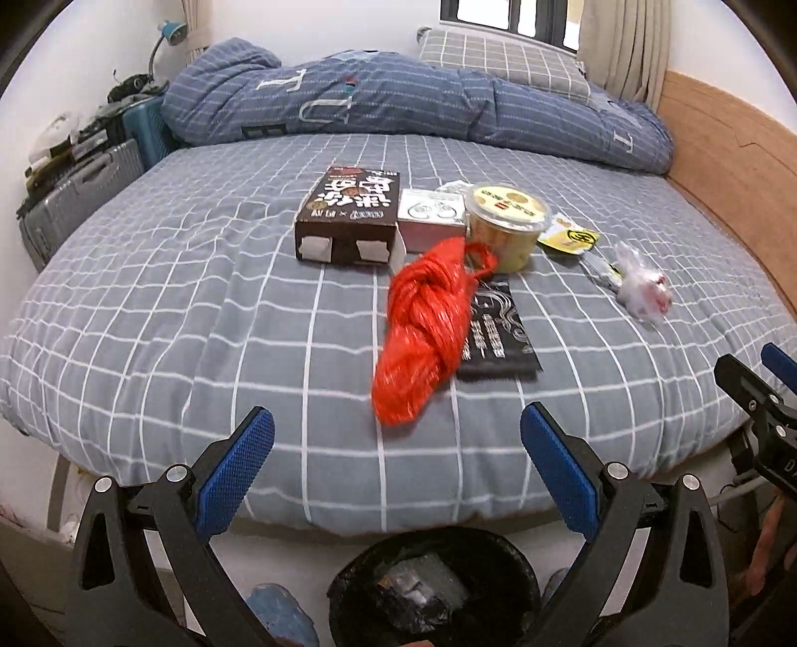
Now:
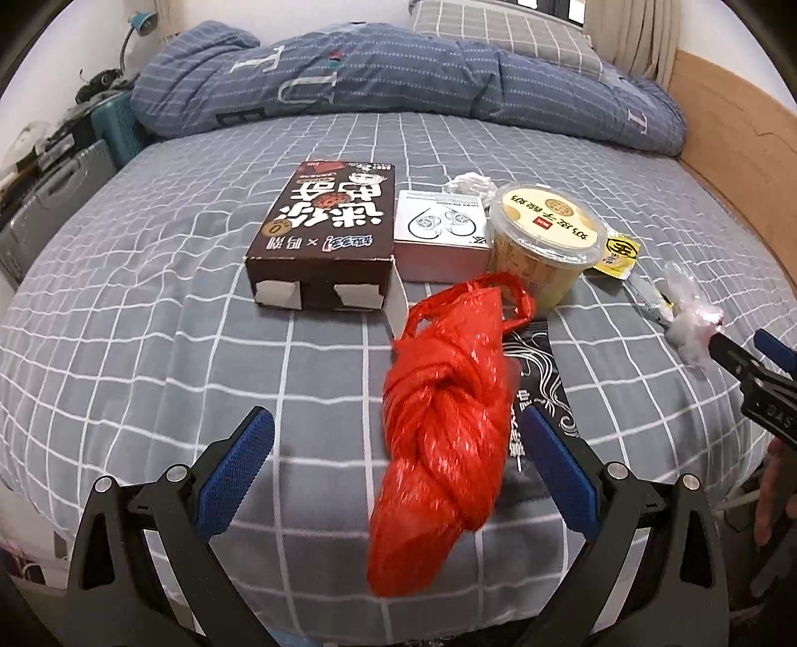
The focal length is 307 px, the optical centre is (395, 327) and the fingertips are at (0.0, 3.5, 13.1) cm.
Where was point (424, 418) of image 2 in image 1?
[413, 299]
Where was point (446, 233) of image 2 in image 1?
[434, 216]
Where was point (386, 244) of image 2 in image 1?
[393, 218]
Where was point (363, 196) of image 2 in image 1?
[377, 190]
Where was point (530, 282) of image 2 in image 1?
[494, 248]
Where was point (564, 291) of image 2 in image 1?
[522, 257]
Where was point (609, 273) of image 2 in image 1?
[564, 251]
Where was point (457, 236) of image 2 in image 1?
[442, 218]
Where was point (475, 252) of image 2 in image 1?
[455, 228]
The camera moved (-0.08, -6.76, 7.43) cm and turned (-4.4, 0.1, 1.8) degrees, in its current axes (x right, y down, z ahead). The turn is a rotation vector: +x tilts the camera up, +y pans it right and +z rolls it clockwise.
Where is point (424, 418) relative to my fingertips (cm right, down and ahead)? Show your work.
In image 1: (413, 299)
Lens distortion: small
With the camera's turn undone = (413, 299) rotated by (4.4, -0.1, -1.8) degrees = (411, 274)
Shift in y = 274 - 418 = -144 px
Pixels from centre = 274 - 327 = -53 px
Depth = (focal length × move down - pixels from centre × move ahead) / shift = (307 × (-6.76) - (-53) × 7.43) / (-144) = (-2075.32 - (-393.79)) / (-144) = -1681.53 / (-144) = 11.7 cm
Right of the camera = (x - centre x) × depth / focal length = (424 - 395) × 11.7 / 307 = 1.1 cm
Down from the camera = (y - centre y) × depth / focal length = (418 - 327) × 11.7 / 307 = 3.5 cm
Offset = (right, down, depth) - fingertips = (1.1, 3.5, 11.7) - (0.0, 3.5, 13.1) = (1.1, 0.0, -1.4) cm
Between the fingers? yes
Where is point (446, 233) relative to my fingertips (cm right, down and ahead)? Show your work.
In image 1: (434, 216)
Lens distortion: too large to triangulate
Depth ≈ 20.6 cm
Right of the camera ≈ 3.6 cm
Down from the camera ≈ -6.5 cm
Offset = (right, down, depth) - fingertips = (3.6, -6.5, 20.6) - (0.0, 3.5, 13.1) = (3.6, -10.0, 7.5) cm
Between the fingers? no
